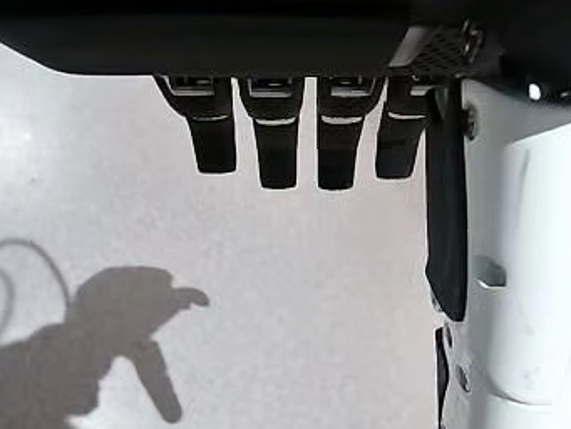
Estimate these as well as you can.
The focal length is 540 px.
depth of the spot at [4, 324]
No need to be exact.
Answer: 532 millimeters
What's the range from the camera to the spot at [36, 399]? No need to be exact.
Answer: 519 millimeters
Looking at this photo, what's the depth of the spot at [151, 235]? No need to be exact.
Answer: 617 millimeters
